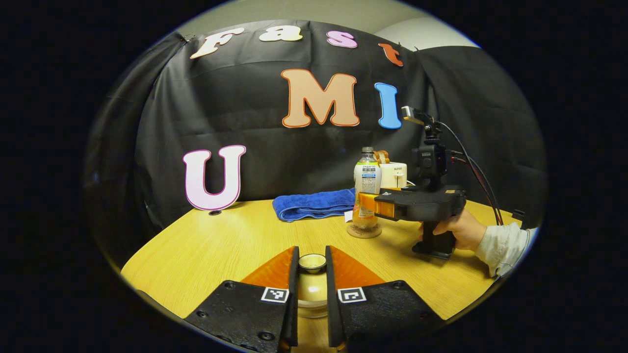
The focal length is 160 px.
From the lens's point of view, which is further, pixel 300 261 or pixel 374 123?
pixel 374 123

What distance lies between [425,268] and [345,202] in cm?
37.2

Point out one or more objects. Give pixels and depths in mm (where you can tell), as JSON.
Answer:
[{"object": "lid", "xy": [312, 263], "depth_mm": 127}, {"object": "cup", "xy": [310, 306]}]

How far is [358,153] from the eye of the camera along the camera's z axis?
2.256ft

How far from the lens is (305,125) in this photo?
0.605m

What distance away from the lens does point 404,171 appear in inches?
18.98

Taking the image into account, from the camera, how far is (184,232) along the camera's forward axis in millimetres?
323

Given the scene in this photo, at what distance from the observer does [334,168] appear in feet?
2.263

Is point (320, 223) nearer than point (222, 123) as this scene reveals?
Yes

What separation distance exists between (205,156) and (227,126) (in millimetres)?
174

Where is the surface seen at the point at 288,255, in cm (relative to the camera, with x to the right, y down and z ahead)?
(-2.1, 7.9, 13.0)

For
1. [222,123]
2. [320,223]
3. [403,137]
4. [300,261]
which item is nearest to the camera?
[300,261]

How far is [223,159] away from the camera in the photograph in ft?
1.928

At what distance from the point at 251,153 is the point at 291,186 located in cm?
23.2

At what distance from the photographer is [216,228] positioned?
37.6cm

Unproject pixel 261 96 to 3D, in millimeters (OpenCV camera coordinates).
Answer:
(-207, -399, 547)

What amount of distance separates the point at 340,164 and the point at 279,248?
50.2 centimetres

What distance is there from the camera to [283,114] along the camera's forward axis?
0.581m
